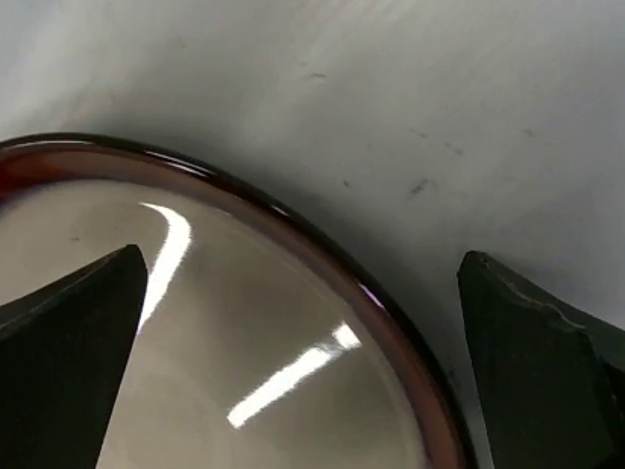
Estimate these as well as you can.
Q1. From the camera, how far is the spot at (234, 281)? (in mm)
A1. approximately 164 millimetres

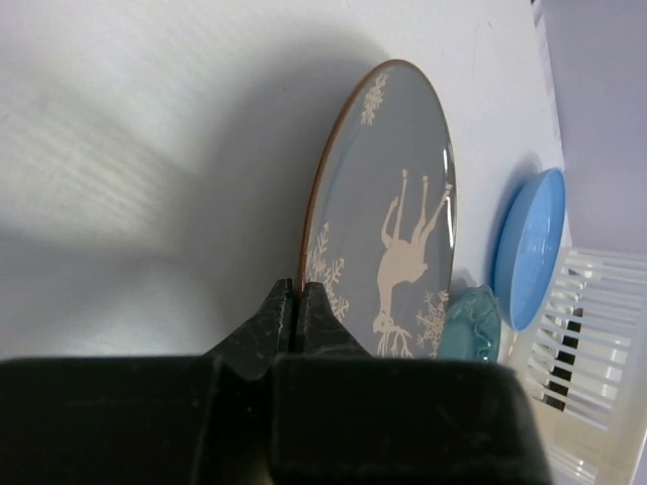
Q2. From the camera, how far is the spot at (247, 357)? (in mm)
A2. approximately 79 millimetres

